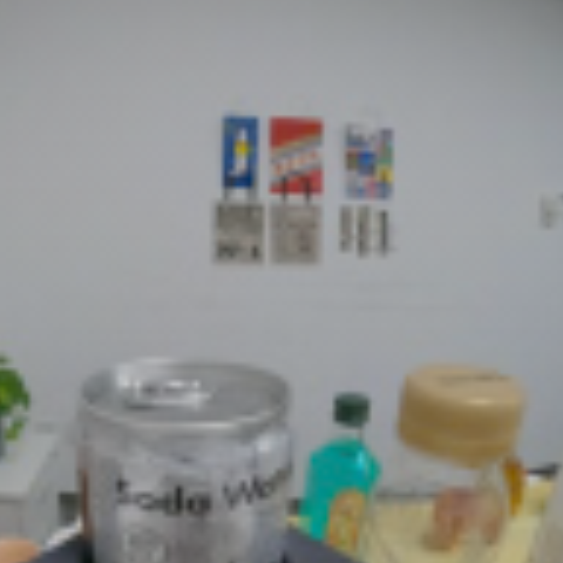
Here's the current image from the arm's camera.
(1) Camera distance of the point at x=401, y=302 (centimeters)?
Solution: 209.7 cm
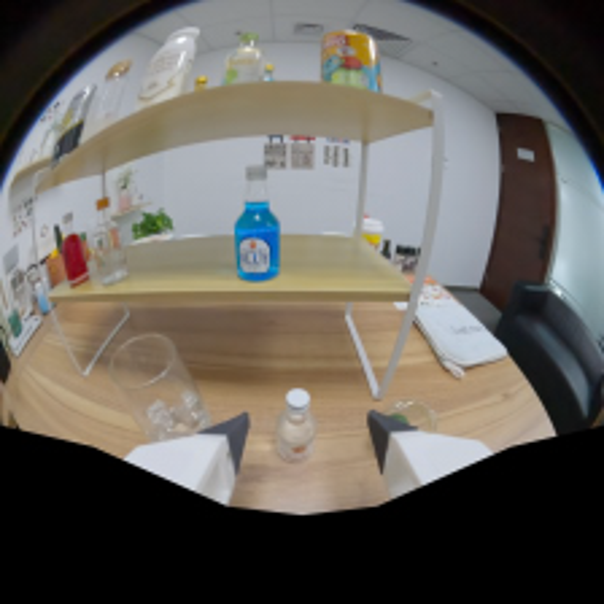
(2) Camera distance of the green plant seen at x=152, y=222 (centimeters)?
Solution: 117.6 cm
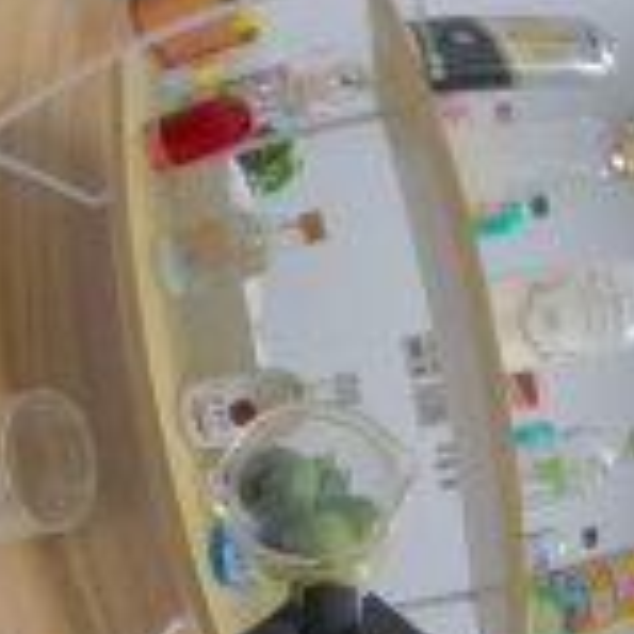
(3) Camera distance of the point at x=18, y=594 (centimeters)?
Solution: 23.4 cm
